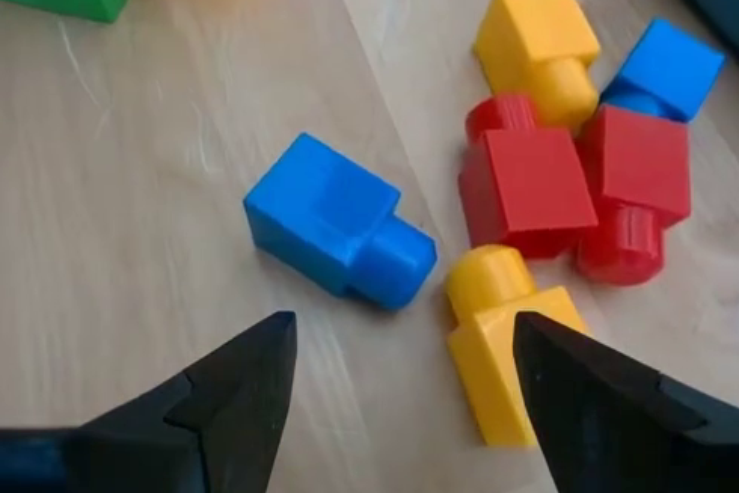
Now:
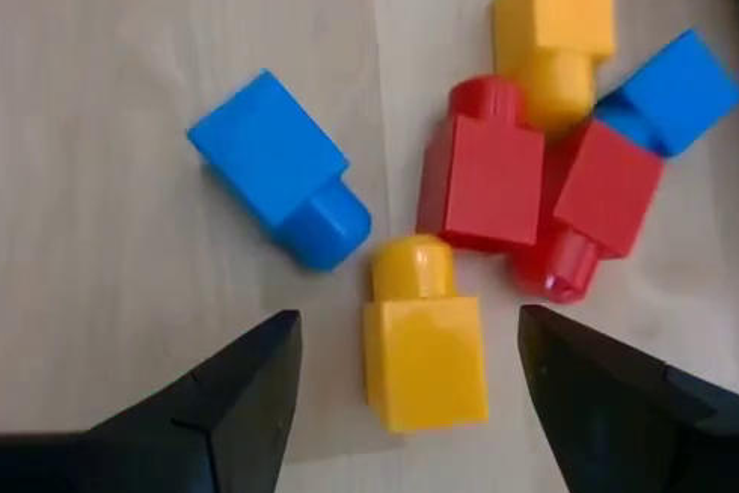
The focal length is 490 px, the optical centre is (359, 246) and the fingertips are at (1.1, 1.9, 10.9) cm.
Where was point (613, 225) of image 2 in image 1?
[662, 189]
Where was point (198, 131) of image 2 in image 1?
[253, 196]
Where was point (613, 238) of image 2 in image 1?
[668, 201]
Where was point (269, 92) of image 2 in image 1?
[309, 149]
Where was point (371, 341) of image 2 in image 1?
[471, 362]
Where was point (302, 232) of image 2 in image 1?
[372, 273]
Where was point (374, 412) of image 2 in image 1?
[495, 443]
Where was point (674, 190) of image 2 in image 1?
[701, 161]
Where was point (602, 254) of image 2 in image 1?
[663, 220]
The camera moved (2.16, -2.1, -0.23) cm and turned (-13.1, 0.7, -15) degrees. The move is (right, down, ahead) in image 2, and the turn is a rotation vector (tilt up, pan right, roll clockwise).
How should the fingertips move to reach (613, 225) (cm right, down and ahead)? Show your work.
In image 1: (662, 189)
Lens distortion: small
Corrected for the turn = (662, 189) rotated by (13.1, -0.7, 15) degrees = (684, 157)
Disparity in x = 684 - 613 = 71 px
Pixels from centre = 684 - 359 = 325 px
Depth = (focal length × move right - pixels from centre × move ahead) / disparity = (490 × 2.16 - 325 × (-0.23)) / 71 = (1058.4 - (-74.75)) / 71 = 1133.15 / 71 = 16.0 cm
Right of the camera = (x - centre x) × depth / focal length = (613 - 359) × 16.0 / 490 = 8.3 cm
Down from the camera = (y - centre y) × depth / focal length = (225 - 246) × 16.0 / 490 = -0.7 cm
From the fingertips = (right, down, depth) - fingertips = (8.3, -0.7, 16.0) - (1.1, 1.9, 10.9) = (7.2, -2.6, 5.1) cm
Between the fingers? no
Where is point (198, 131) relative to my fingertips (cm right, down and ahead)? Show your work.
In image 1: (253, 196)
Lens distortion: small
Corrected for the turn = (253, 196) rotated by (13.1, -0.7, 15) degrees = (273, 50)
Disparity in y = 50 - 131 = -81 px
Pixels from centre = 50 - 246 = -196 px
Depth = (focal length × move down - pixels from centre × move ahead) / disparity = (490 × (-2.1) - (-196) × (-0.23)) / (-81) = (-1029 - 45.08) / (-81) = -1074.08 / (-81) = 13.3 cm
Right of the camera = (x - centre x) × depth / focal length = (198 - 359) × 13.3 / 490 = -4.4 cm
Down from the camera = (y - centre y) × depth / focal length = (131 - 246) × 13.3 / 490 = -3.1 cm
From the fingertips = (right, down, depth) - fingertips = (-4.4, -3.1, 13.3) - (1.1, 1.9, 10.9) = (-5.5, -5.0, 2.4) cm
Between the fingers? no
